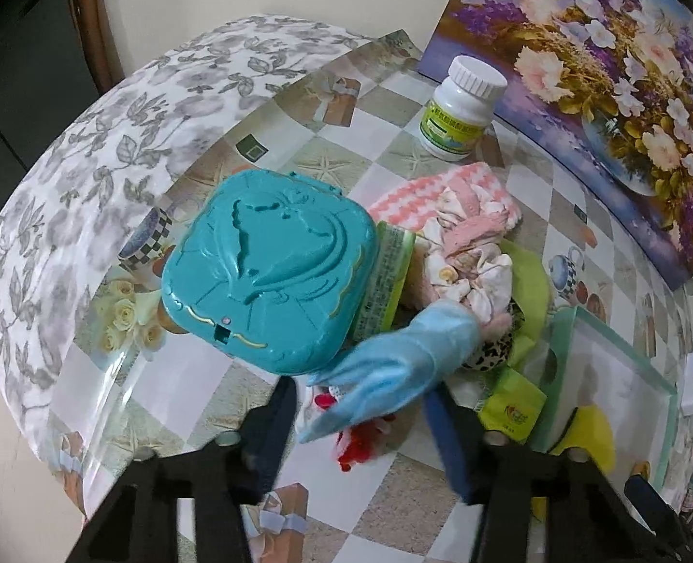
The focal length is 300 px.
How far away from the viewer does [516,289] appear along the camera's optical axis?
0.179 metres

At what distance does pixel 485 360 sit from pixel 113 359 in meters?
0.259

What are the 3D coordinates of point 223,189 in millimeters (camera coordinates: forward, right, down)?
(122, -56, -42)

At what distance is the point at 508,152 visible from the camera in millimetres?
298

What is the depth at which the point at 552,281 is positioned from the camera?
237 millimetres

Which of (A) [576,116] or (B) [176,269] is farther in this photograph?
(A) [576,116]

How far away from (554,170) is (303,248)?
0.377 m

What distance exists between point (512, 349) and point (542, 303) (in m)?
0.043

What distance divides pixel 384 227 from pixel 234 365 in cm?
12.5

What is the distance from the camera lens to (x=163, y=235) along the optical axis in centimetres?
19.1

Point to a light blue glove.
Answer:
(398,361)

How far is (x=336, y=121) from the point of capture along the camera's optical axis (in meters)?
0.267

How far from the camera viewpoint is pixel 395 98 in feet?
0.987

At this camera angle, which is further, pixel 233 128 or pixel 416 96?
pixel 416 96

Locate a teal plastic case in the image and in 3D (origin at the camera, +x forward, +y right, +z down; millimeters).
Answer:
(273,269), at (107, -27, -5)

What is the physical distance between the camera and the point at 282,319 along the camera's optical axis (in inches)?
4.11

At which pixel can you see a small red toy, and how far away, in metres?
(360, 443), 0.145 metres

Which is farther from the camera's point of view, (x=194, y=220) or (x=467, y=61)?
(x=467, y=61)

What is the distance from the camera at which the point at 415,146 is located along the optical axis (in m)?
0.272

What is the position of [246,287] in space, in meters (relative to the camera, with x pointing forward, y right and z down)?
(0.105, -0.037, 0.002)
